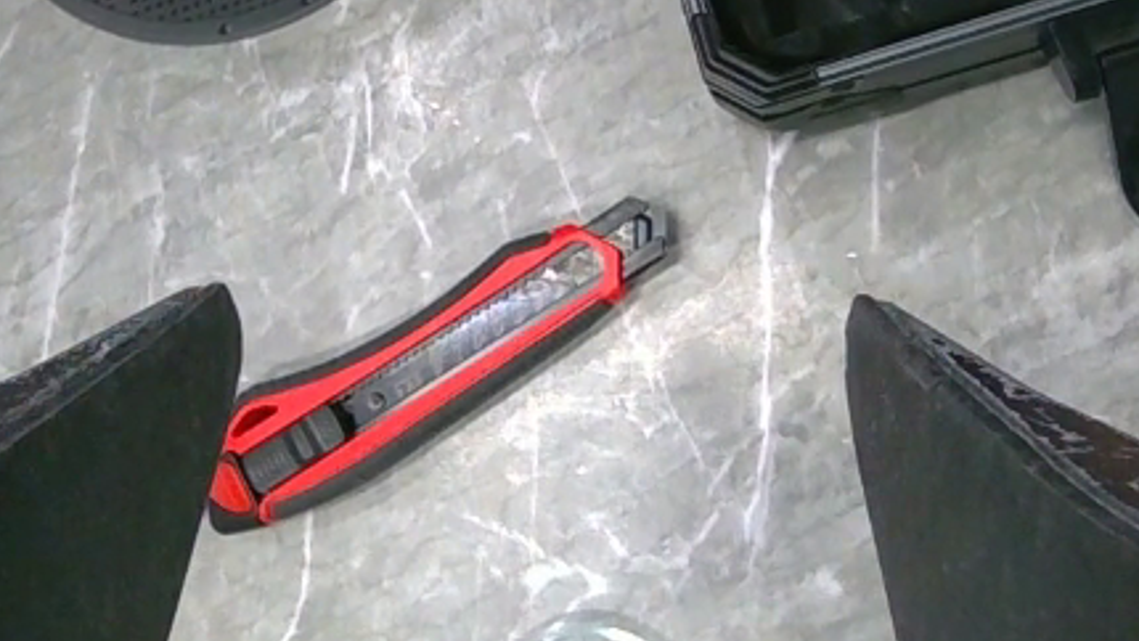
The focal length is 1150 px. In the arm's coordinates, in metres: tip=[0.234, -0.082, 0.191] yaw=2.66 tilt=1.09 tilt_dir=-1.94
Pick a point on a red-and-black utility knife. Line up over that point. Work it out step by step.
Red-and-black utility knife: pixel (335, 422)
Where the gripper would land: (704, 366)
Offset right in the image ≈ -0.104 m
Offset up in the image ≈ -0.017 m
Image right, in the arm's axes = (cos(yaw), sin(yaw)) = (cos(2.66), sin(2.66)) = (-0.886, 0.463)
Image up, in the arm's axes = (-sin(yaw), cos(yaw)) = (-0.463, -0.886)
Move = offset right × image right + offset up × image up = -0.104 × (-0.886, 0.463) + (-0.017) × (-0.463, -0.886) = (0.100, -0.033) m
Target = tip + move = (0.234, -0.082) + (0.100, -0.033) = (0.334, -0.115) m
Distance to move = √(0.100² + (-0.033)²) = 0.105 m
Lined up to begin with (within 0.02 m)? 0.105 ≥ 0.02, so no
